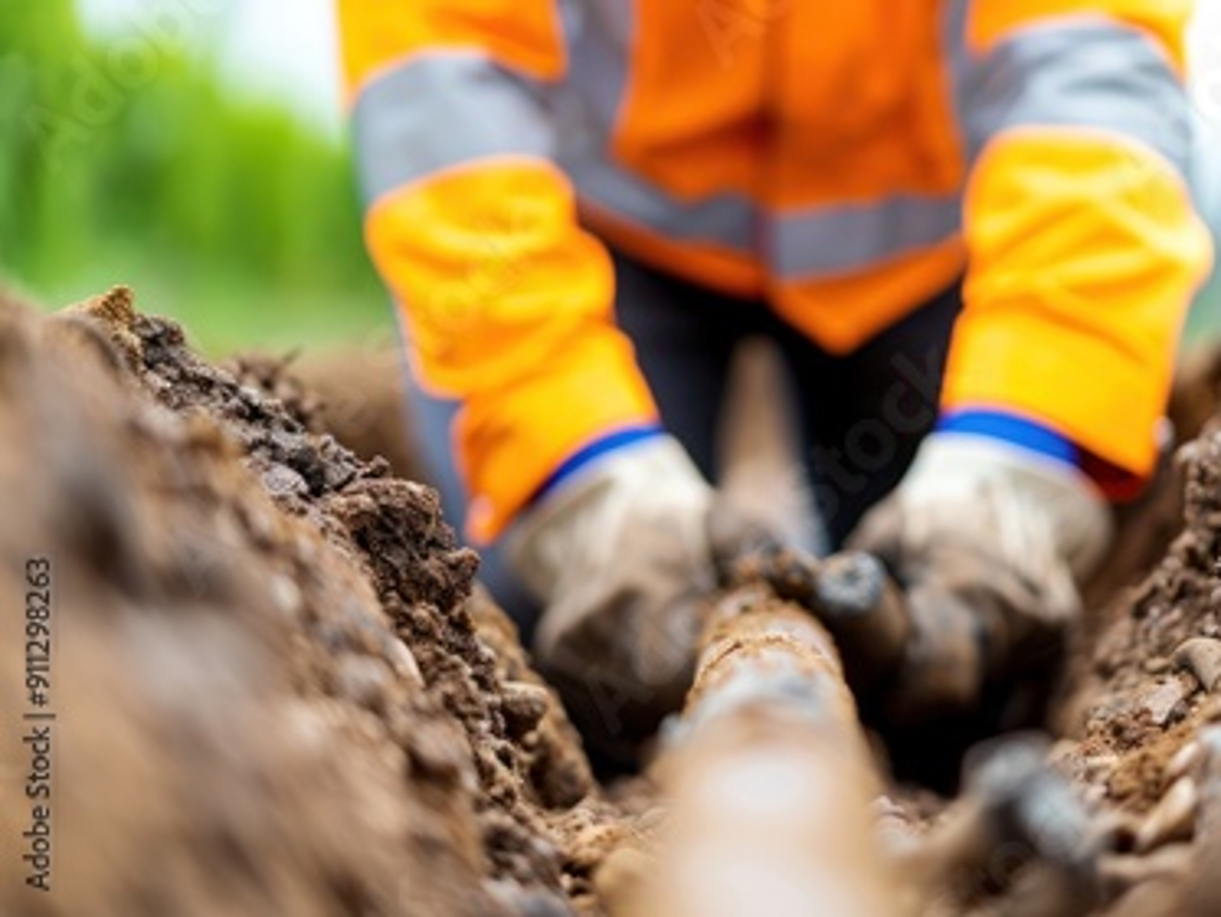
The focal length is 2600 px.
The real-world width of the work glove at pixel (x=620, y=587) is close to 13 cm.
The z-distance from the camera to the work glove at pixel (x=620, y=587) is 161 cm.
